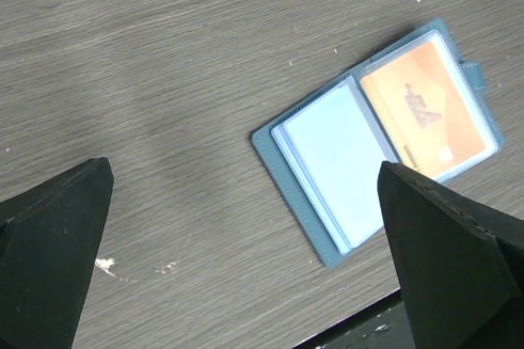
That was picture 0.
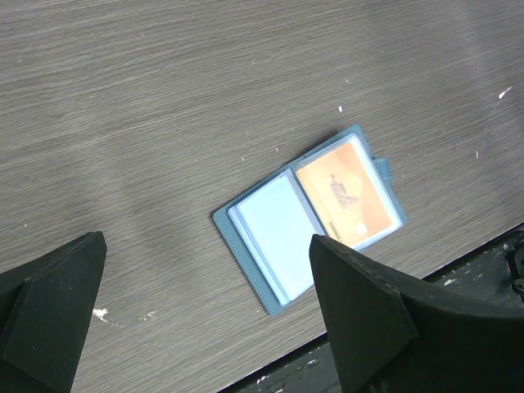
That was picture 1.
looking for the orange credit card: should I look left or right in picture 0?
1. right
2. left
1.

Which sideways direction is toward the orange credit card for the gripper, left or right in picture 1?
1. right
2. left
1.

